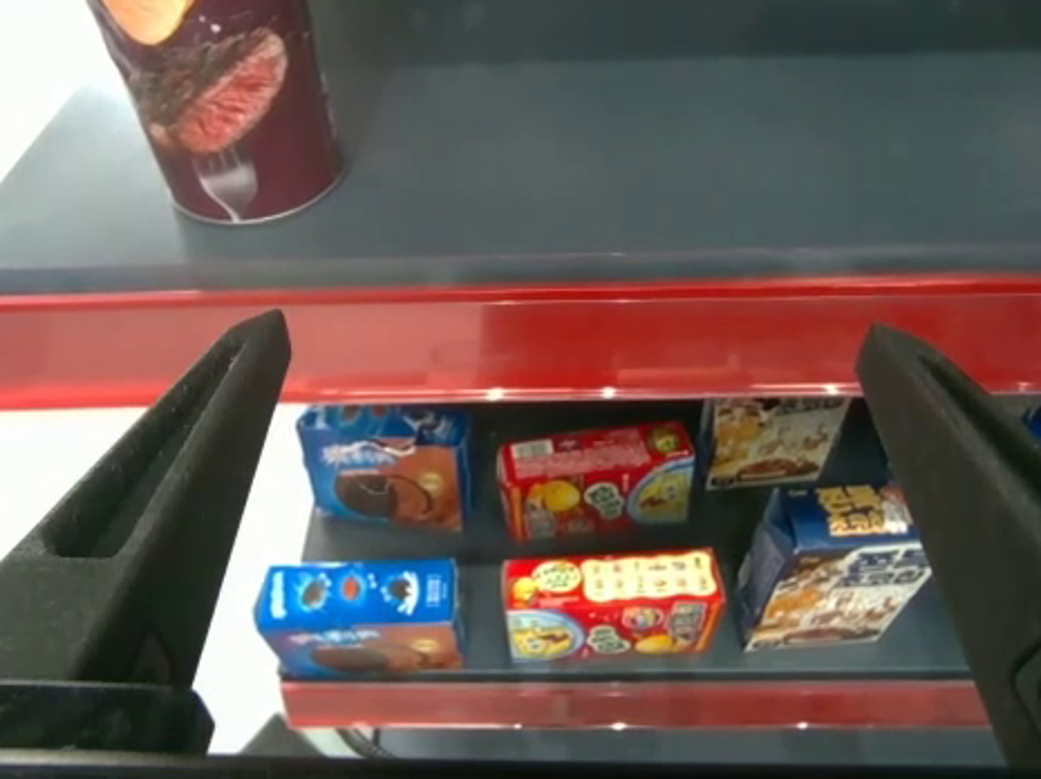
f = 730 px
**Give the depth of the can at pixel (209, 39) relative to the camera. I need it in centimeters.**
20.8 cm

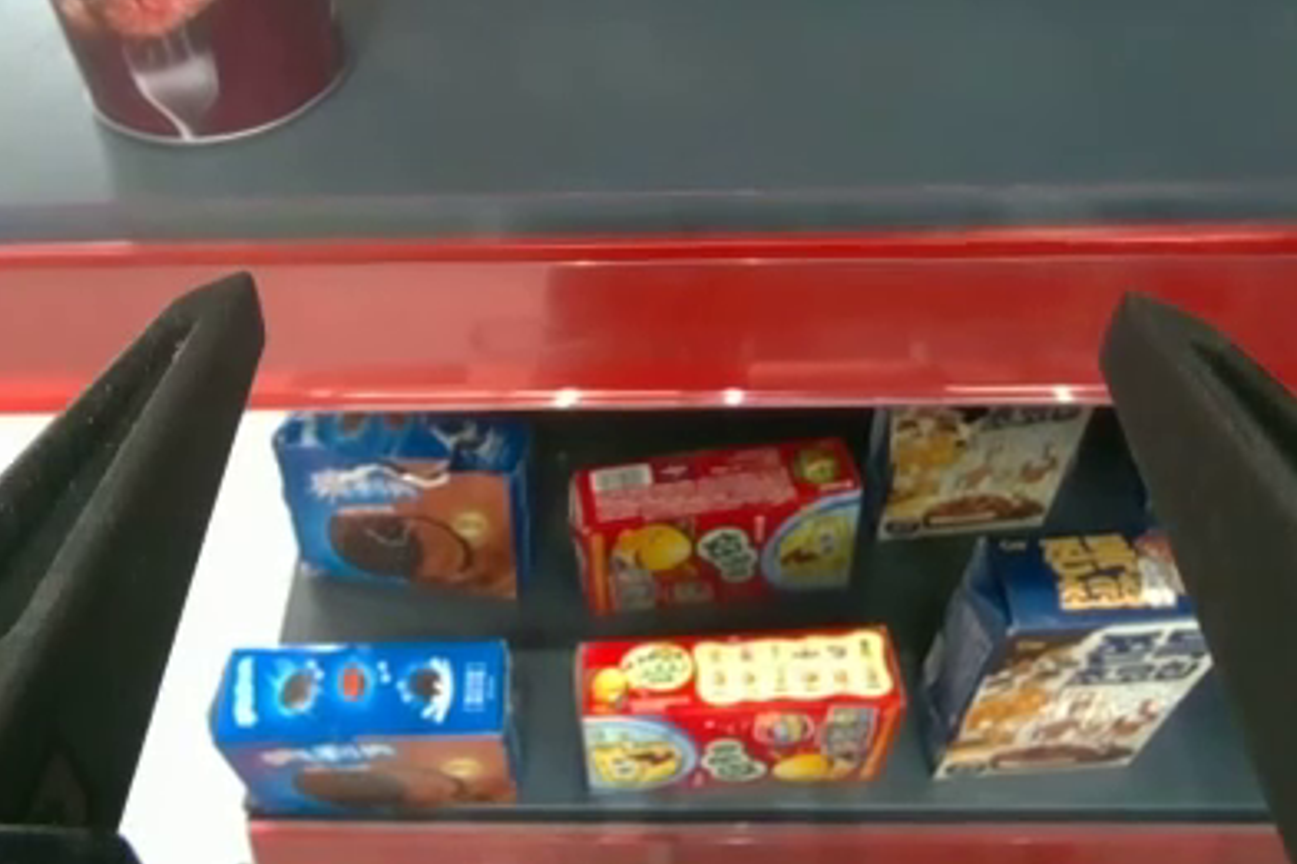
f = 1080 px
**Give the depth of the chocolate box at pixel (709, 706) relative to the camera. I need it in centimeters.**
47.0 cm

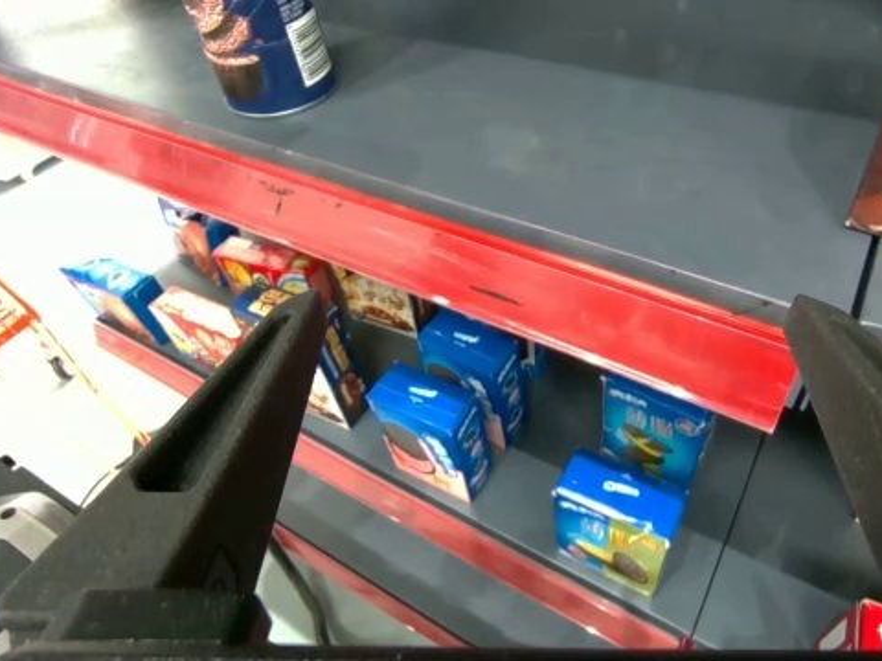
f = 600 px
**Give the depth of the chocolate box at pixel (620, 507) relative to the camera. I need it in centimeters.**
48.7 cm

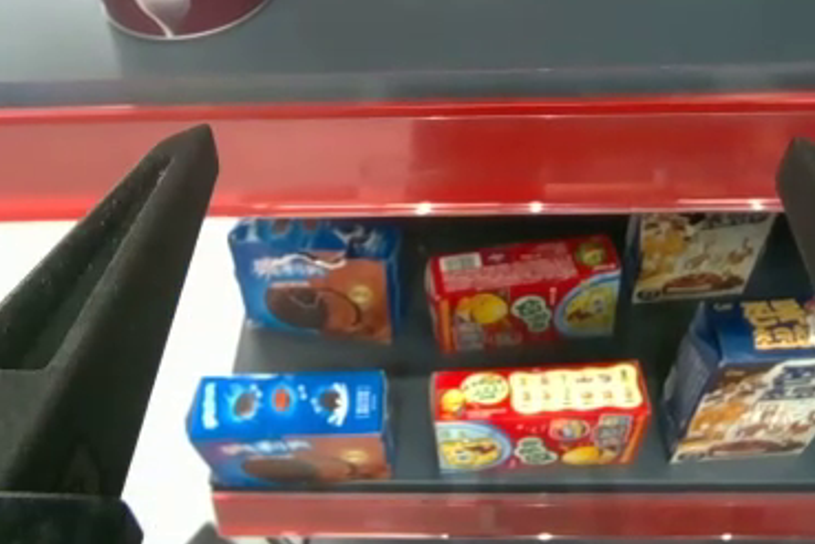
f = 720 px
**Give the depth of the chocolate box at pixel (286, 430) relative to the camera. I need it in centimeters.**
46.4 cm

